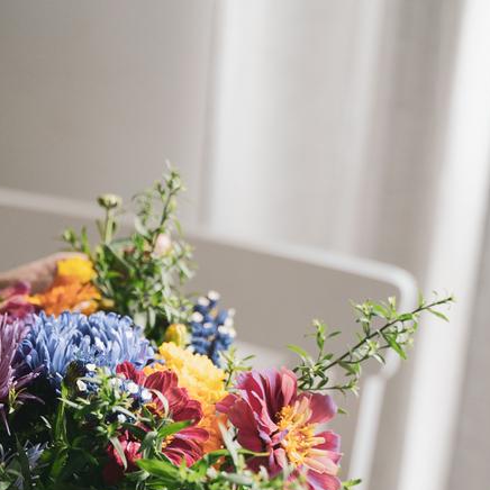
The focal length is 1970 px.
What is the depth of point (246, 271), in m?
1.237
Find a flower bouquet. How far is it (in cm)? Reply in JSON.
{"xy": [41, 472], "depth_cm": 76.3}
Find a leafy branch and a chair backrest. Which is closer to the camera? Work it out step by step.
Leafy branch: at (364, 344), depth ~ 77.9 cm
Chair backrest: at (221, 268), depth ~ 124.5 cm
Comparison: 77.9 < 124.5
Answer: leafy branch
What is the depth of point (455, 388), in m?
1.457
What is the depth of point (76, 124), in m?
1.513
